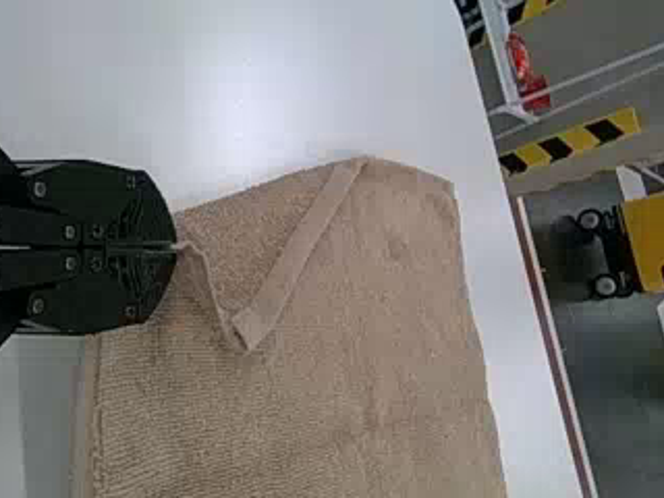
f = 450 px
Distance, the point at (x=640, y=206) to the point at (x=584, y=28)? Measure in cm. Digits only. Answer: 216
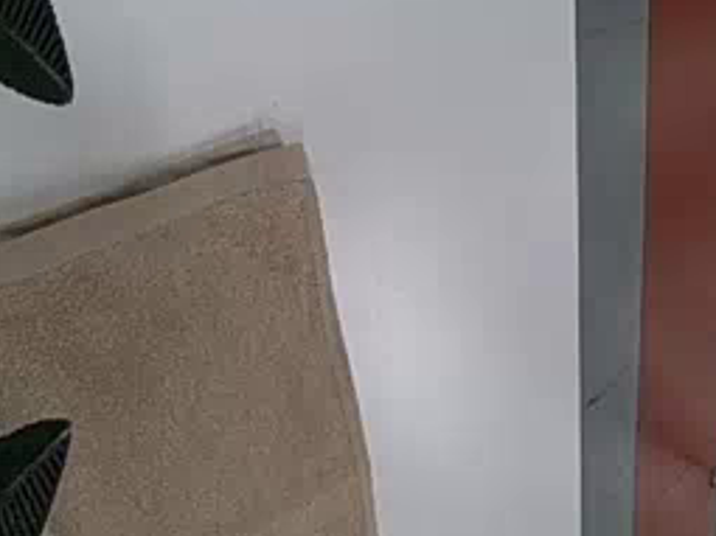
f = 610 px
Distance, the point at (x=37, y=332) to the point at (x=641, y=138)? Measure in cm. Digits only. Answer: 207
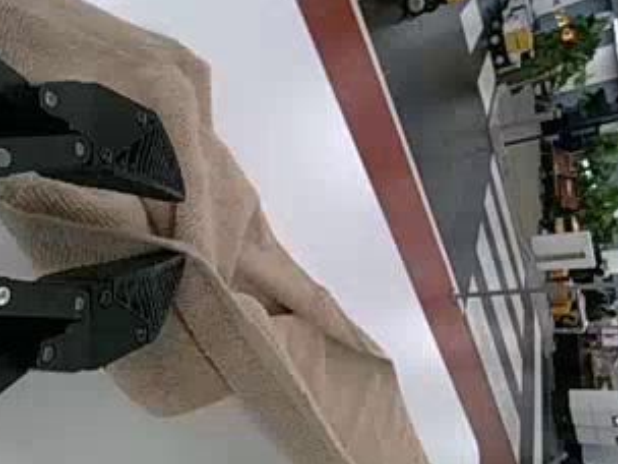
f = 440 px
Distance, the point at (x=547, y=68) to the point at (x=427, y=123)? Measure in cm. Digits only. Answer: 529
